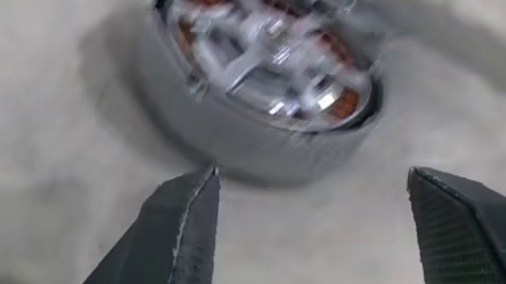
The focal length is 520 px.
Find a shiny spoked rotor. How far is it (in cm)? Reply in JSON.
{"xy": [260, 41], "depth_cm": 20.2}
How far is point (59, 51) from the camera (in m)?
0.20
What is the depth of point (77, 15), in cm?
22.5
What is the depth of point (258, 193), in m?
0.19
